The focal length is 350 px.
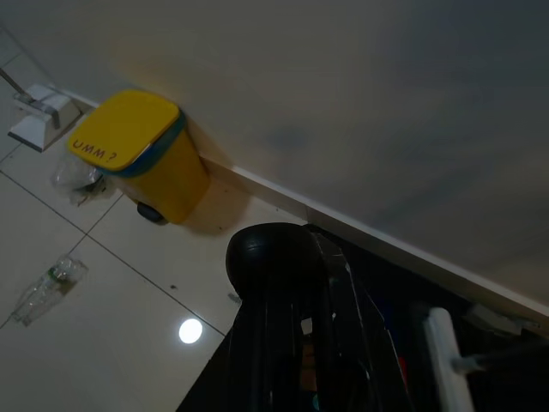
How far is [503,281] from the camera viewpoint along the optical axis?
1.939ft

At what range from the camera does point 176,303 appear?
0.821m

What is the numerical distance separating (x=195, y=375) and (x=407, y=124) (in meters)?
0.658

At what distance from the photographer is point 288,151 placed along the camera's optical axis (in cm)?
64.2

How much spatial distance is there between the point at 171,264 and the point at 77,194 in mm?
383

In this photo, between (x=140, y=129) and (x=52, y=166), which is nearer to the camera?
(x=140, y=129)

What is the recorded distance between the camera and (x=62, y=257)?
3.010 ft

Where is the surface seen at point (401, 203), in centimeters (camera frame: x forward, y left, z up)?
(56.7, -20.3, 0.3)

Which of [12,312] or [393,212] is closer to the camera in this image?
[393,212]

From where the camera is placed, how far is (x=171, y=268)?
0.861m

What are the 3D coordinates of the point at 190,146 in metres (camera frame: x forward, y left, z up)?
(0.836, 0.208, 0.143)

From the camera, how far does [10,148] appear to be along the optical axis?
1.148 metres

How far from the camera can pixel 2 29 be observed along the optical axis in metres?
0.987

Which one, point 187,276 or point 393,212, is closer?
point 393,212

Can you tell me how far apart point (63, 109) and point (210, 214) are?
653 mm

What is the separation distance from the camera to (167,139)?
746 millimetres

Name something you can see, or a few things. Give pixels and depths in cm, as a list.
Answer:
- yellow bin (141, 154): 70.8 cm

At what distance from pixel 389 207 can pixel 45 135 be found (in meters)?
1.090
